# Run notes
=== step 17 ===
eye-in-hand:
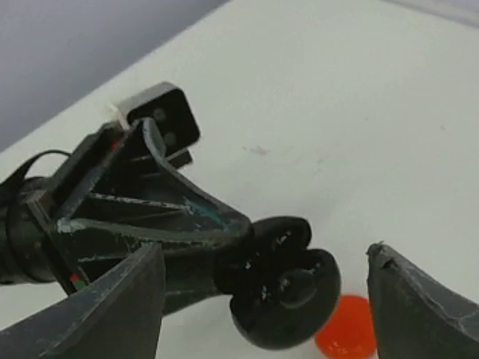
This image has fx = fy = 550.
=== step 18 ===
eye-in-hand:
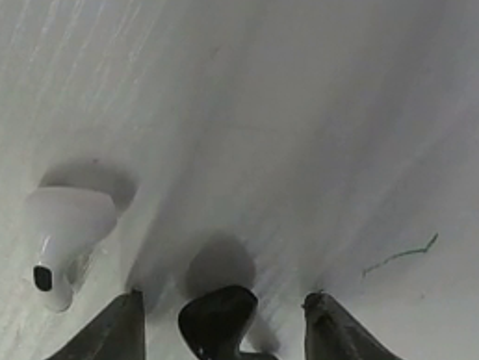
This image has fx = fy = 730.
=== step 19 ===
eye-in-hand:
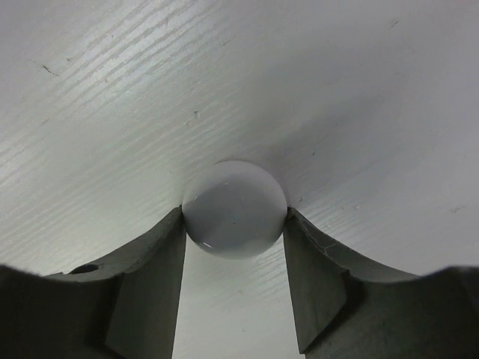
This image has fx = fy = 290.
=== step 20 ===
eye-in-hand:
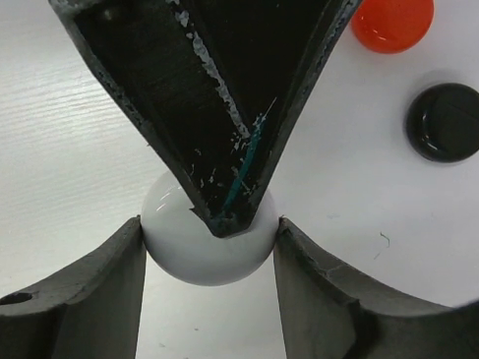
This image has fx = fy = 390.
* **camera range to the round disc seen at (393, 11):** 23.1cm.
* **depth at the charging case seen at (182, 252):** 12.8cm.
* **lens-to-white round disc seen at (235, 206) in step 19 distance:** 12.8cm.
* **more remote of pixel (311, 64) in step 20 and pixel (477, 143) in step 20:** Pixel (477, 143) in step 20.
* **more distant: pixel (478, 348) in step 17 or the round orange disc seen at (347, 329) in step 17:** The round orange disc seen at (347, 329) in step 17.
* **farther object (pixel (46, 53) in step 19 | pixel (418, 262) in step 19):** Pixel (418, 262) in step 19.
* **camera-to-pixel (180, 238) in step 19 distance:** 12.6cm.
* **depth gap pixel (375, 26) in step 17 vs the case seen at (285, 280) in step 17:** 40.2cm.
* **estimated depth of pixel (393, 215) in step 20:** 25.4cm.
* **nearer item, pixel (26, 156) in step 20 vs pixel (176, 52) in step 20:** Pixel (176, 52) in step 20.
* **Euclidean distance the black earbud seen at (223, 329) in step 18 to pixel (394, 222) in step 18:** 4.0cm.
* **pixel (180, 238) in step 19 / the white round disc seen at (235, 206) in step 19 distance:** 2.8cm.
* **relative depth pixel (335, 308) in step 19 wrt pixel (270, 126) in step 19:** -6.3cm.
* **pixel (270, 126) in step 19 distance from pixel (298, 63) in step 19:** 2.9cm.
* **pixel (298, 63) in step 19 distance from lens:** 12.4cm.
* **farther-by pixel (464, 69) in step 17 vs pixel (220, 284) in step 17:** 30.5cm.
